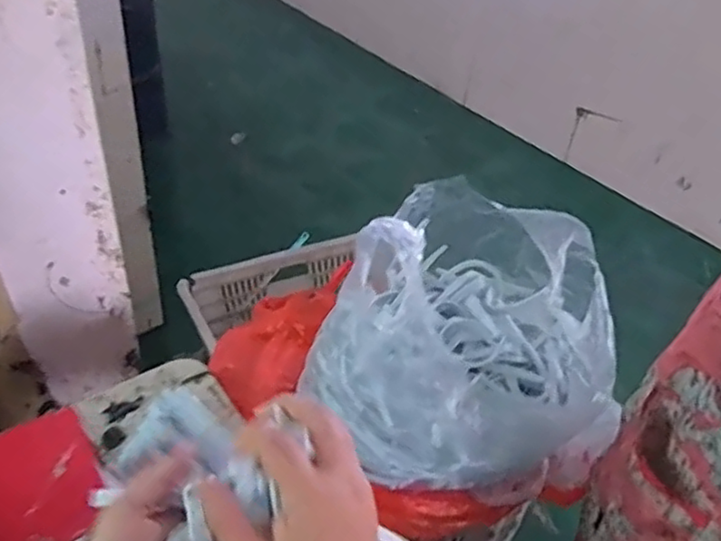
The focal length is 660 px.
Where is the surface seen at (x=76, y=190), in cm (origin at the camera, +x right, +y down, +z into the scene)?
(-37.7, -10.7, 84.8)

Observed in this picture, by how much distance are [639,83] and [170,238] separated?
176.3 cm

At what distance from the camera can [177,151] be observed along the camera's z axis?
2.384 meters

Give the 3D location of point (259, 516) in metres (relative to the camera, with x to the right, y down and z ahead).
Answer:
(-0.055, 0.135, 0.358)

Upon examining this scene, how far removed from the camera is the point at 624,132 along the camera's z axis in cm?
249.9

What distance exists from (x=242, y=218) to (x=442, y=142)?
40.85 inches

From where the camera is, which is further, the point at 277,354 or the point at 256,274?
the point at 256,274

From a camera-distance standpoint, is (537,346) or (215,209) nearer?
(537,346)

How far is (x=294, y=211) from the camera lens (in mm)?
2372

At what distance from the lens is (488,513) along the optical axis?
0.867m

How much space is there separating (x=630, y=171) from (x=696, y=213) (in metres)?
0.283

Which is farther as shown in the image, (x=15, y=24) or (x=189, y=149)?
(x=189, y=149)

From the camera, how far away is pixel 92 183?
0.859 m

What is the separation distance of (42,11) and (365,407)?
0.568m

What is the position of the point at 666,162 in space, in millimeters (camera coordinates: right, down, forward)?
(1058, -374, 2367)

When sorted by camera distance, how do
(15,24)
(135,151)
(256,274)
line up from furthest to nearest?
1. (135,151)
2. (256,274)
3. (15,24)

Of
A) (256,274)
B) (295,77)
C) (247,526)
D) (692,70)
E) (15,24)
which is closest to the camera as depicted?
(247,526)

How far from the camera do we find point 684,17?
228.8cm

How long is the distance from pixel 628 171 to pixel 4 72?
224.1 cm

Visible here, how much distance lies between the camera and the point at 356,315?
0.777 m

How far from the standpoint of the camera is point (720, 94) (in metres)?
2.238

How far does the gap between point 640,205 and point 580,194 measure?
8.61 inches

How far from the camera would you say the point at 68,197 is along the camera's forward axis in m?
0.845
